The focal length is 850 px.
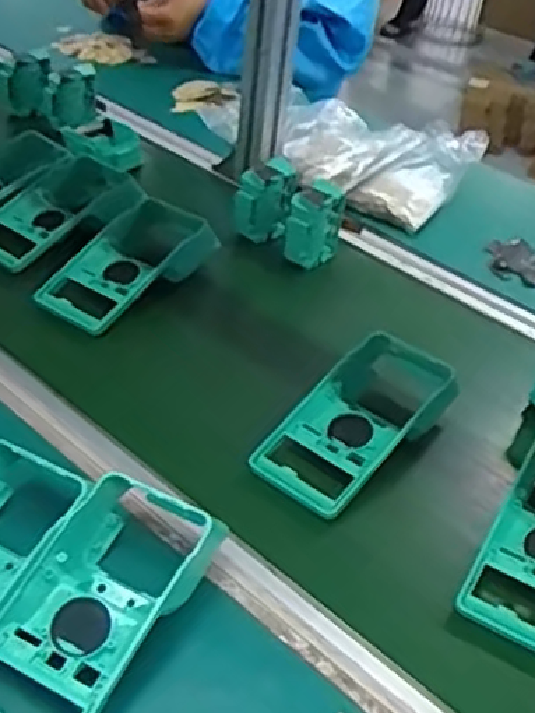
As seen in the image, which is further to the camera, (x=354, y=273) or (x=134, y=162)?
(x=134, y=162)

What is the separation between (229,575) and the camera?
0.558 m

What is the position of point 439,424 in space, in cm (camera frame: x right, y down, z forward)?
(14.6, 5.8, 72.3)

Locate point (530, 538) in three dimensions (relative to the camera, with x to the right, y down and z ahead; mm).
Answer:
(186, 129, 598)

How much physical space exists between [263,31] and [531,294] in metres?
0.417

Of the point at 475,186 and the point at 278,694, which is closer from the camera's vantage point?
the point at 278,694

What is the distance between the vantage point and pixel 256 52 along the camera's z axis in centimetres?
99.2

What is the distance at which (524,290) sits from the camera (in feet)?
3.099

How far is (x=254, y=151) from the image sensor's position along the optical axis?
105.7cm

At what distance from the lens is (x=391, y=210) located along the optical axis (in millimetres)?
1027

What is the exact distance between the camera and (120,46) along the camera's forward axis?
151.7 cm

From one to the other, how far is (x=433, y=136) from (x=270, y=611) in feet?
2.483

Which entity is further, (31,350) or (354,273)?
(354,273)

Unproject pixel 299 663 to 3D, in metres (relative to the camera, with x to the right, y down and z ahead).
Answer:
(0.019, 0.184, 0.498)

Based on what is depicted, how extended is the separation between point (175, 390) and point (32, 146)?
36.5 cm

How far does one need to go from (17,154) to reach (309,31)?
54.7 cm

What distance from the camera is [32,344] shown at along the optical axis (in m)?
0.852

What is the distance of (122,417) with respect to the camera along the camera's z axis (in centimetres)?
89.8

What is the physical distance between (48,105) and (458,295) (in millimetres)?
615

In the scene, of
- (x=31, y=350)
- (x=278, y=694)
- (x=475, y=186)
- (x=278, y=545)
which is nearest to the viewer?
(x=278, y=694)

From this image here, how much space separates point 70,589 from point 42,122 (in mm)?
884

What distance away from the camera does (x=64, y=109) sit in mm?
1197

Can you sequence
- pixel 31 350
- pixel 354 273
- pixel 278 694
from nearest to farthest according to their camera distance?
1. pixel 278 694
2. pixel 31 350
3. pixel 354 273
